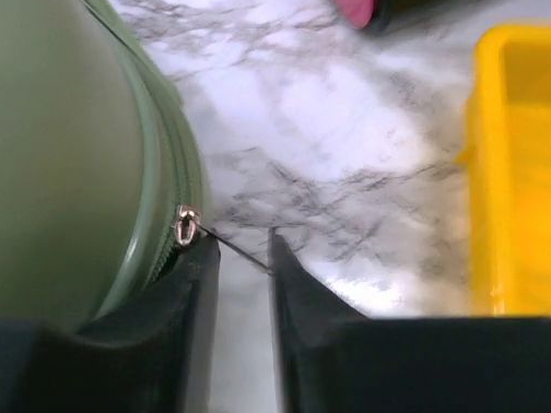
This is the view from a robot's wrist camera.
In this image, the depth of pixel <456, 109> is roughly 28 cm.
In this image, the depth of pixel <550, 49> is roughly 23 cm.
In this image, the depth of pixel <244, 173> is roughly 27 cm.
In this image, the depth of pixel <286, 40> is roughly 30 cm.
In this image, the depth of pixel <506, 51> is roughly 23 cm.
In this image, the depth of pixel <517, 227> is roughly 26 cm.
